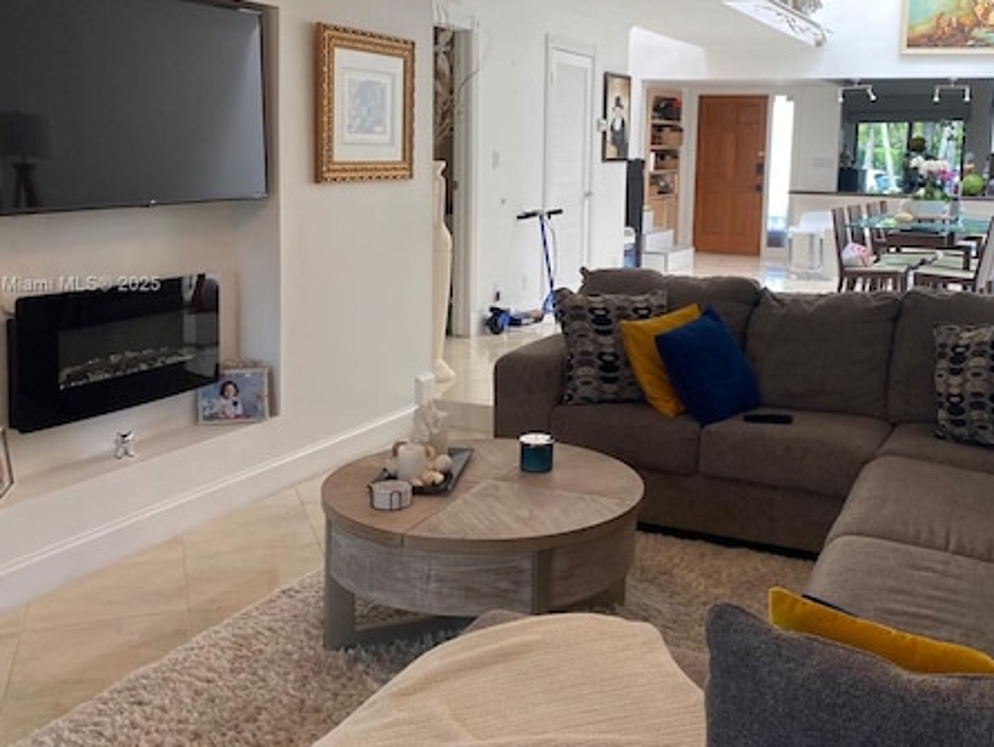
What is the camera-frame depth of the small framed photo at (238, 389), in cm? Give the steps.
Edges: (197, 393), (271, 393)
Physical span parallel to the image plane ≈ 28.9 cm
Apparent span = 271 - 197 = 74 px
Focal length ≈ 1040 px
Distance from the camera = focal length * physical span / apparent span = 1040 * 28.9 / 74 = 406.2 cm
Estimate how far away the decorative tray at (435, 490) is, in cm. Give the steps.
Edges: (373, 480), (473, 449)
Physical span parallel to the image plane ≈ 29.7 cm
Apparent span = sqrt((473 - 373)^2 + (480 - 449)^2) = 105 px
Distance from the camera = focal length * physical span / apparent span = 1040 * 29.7 / 105 = 294.2 cm
